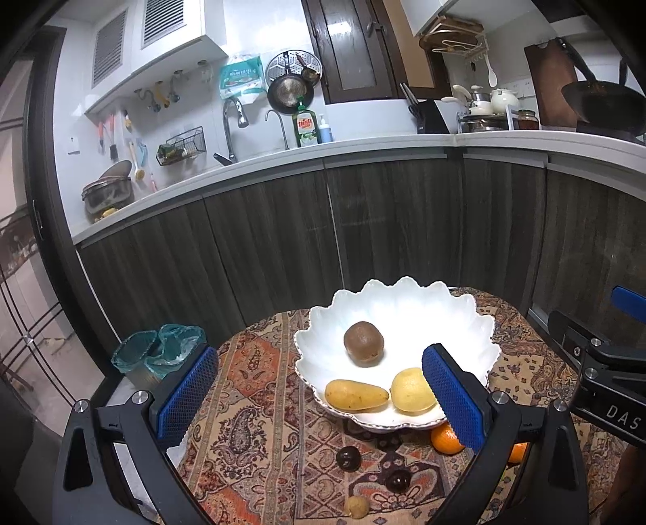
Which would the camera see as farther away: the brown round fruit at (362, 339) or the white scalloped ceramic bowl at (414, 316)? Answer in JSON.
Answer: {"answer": "white scalloped ceramic bowl"}
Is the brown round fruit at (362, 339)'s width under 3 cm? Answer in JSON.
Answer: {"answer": false}
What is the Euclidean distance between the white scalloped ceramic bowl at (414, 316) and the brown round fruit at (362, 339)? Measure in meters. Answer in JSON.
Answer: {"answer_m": 0.123}
